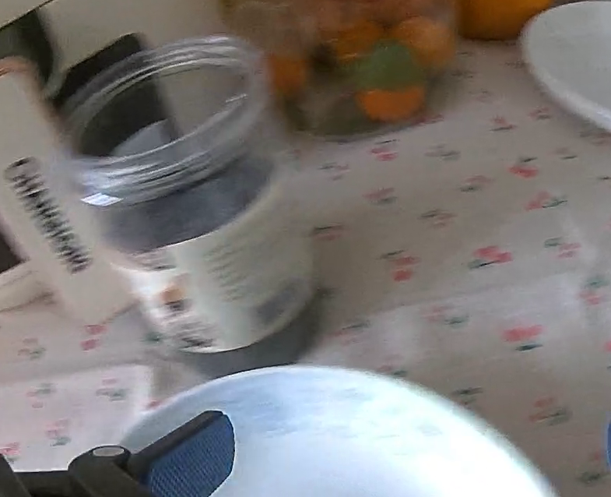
Tell me how far into the scene the spot at 341,414 sits, measured from the camera.
A. 19.8 cm B. 9.5 cm
-> A.
Estimate depth: the spot at 591,133.
A. 14.0 cm B. 30.8 cm
-> B.
Is it the case that the spot at 288,476 lies farther from the camera than the spot at 493,80?
A. No B. Yes
-> A.
From the camera, how far is the spot at 524,382?
A. 43.8 cm B. 4.9 cm C. 10.2 cm D. 21.1 cm
-> D.
